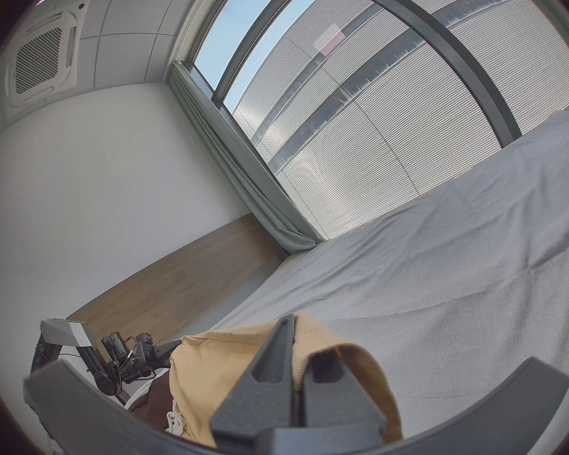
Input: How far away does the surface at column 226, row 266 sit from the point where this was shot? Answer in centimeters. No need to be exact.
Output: 107 centimeters
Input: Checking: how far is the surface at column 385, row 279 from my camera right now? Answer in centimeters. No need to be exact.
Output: 35 centimeters
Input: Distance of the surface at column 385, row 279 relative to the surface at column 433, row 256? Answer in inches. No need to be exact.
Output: 5 inches
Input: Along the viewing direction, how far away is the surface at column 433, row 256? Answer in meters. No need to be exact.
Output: 0.29 meters
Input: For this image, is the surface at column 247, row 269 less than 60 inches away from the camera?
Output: Yes
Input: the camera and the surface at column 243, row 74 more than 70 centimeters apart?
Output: Yes
